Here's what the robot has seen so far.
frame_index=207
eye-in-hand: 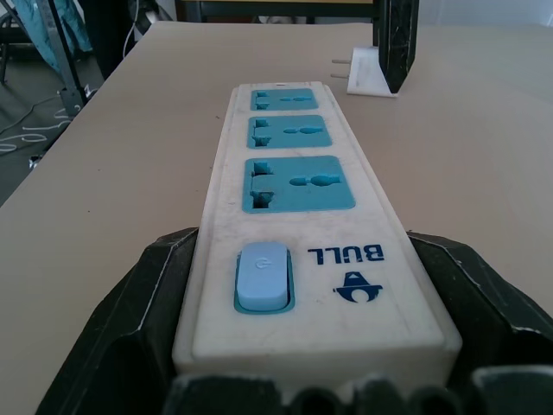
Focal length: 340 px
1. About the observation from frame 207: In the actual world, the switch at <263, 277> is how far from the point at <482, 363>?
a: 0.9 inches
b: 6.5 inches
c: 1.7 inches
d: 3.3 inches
c
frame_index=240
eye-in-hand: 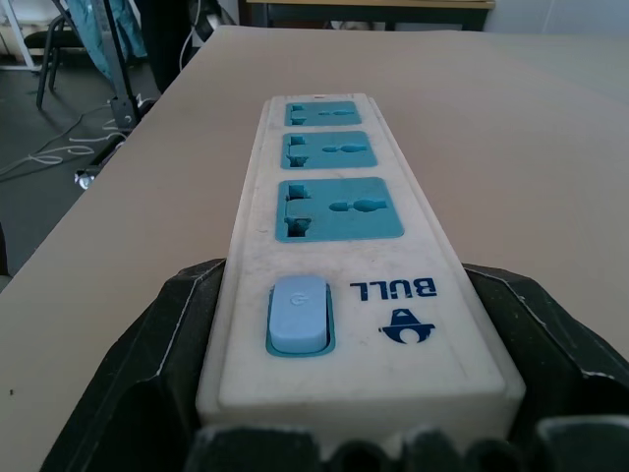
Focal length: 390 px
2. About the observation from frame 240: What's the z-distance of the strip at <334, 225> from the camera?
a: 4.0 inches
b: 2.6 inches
a
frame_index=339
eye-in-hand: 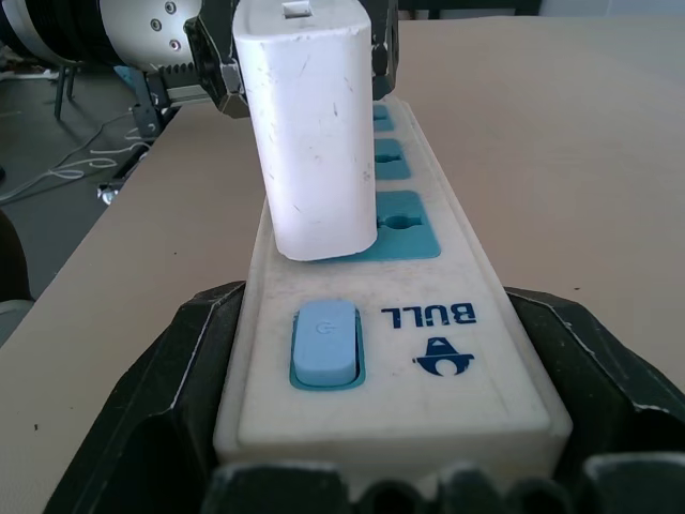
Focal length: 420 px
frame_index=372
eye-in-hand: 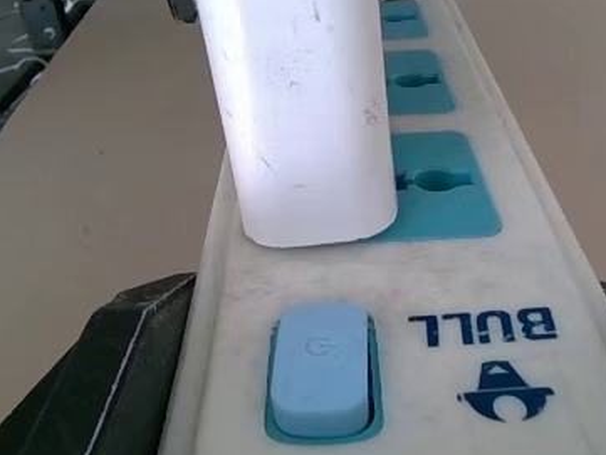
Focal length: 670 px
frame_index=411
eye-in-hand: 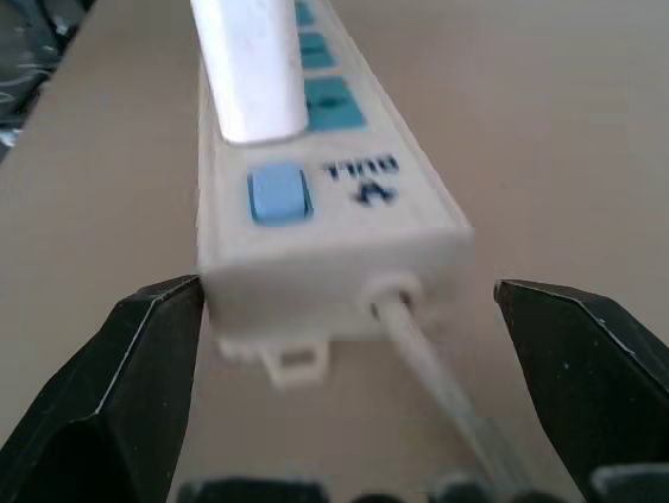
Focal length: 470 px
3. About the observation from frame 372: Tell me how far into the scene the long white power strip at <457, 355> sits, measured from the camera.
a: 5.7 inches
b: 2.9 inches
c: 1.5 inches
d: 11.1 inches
b
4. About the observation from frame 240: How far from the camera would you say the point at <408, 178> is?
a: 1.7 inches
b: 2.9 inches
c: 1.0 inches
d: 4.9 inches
d
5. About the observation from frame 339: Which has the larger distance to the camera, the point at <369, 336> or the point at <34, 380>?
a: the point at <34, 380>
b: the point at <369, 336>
a
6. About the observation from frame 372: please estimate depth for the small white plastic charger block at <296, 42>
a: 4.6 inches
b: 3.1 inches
b
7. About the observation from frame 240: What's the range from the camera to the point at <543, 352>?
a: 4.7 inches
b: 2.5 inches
b
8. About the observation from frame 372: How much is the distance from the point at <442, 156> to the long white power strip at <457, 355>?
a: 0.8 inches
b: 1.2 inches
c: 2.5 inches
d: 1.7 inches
d
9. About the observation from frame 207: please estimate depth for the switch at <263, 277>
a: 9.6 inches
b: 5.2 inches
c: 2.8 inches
c
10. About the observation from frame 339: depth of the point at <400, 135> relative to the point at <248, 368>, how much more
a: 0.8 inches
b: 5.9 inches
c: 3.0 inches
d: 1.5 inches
c
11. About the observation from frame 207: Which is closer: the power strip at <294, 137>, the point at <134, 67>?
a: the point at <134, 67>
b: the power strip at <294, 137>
b
